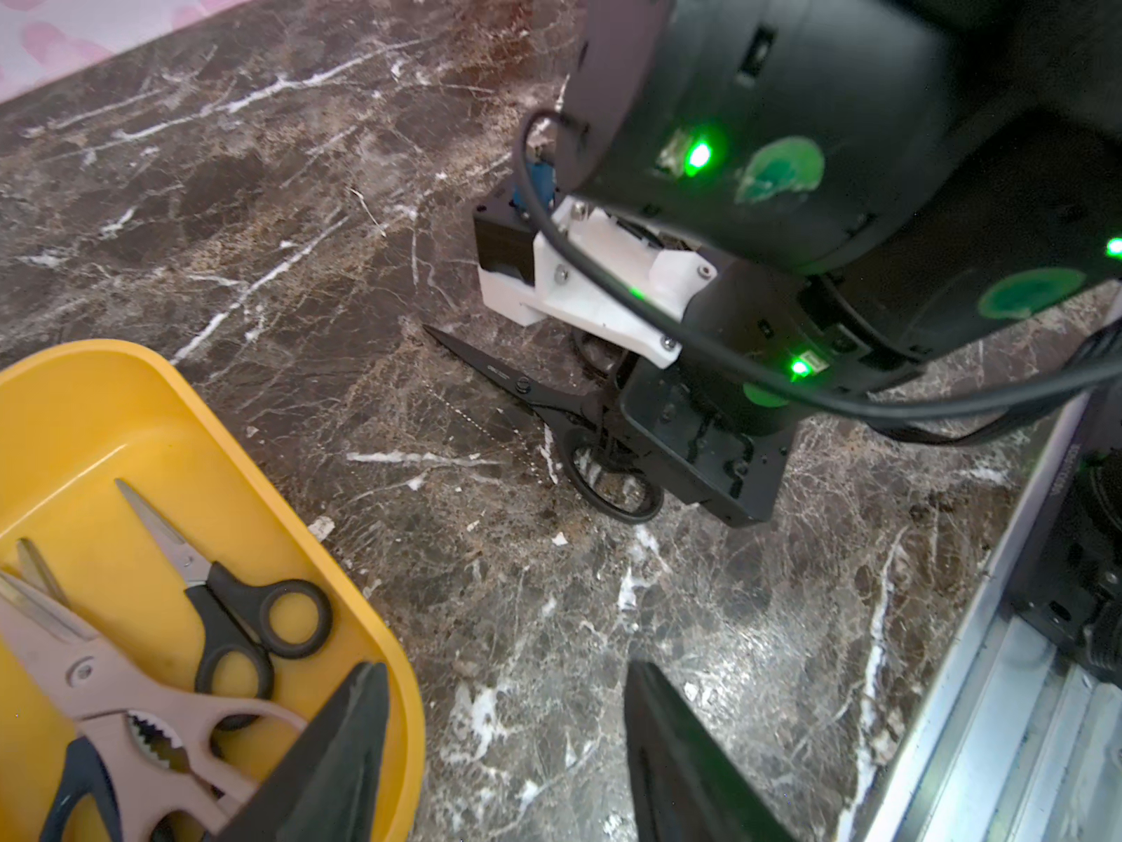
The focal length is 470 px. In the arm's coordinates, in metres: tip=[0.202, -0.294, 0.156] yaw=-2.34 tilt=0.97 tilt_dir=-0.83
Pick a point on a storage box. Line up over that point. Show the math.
Storage box: at (160, 366)
Spot straight below the gripper: (479, 687)
Offset right in the picture ≈ -0.147 m
Offset up in the picture ≈ 0.119 m
Picture right, in the arm's axes = (cos(yaw), sin(yaw)) = (cos(-2.34), sin(-2.34)) = (-0.696, -0.718)
Picture up, in the arm's axes = (-sin(yaw), cos(yaw)) = (0.718, -0.696)
Move = offset right * picture right + offset up * picture up = -0.147 * (-0.696, -0.718) + 0.119 * (0.718, -0.696) = (0.188, 0.023) m
Target = tip + move = (0.202, -0.294) + (0.188, 0.023) = (0.390, -0.271) m
Distance to move = sqrt(0.188^2 + 0.023^2) = 0.189 m
Lined up to begin with (within 0.02 m)? 0.189 >= 0.02, so no
